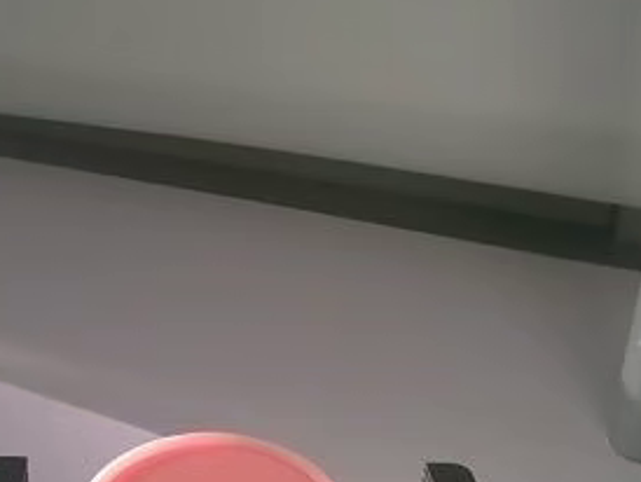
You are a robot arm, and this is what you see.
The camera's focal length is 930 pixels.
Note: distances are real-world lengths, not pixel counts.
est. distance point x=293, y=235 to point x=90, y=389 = 30.5 cm
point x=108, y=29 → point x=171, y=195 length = 20.1 cm
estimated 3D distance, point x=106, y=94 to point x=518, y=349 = 57.3 cm
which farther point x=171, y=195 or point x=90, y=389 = point x=171, y=195
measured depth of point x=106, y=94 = 111.1 cm
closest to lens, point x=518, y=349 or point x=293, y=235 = point x=518, y=349
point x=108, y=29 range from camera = 105.3 cm
